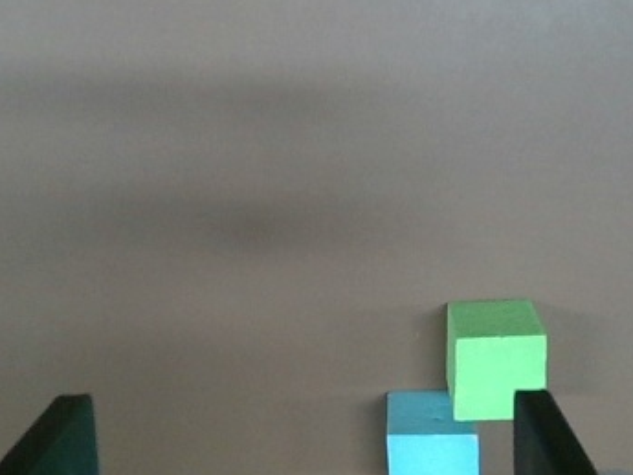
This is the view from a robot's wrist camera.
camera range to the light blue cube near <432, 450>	48 centimeters
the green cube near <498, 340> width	6 centimeters
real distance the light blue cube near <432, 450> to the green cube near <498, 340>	9 centimeters
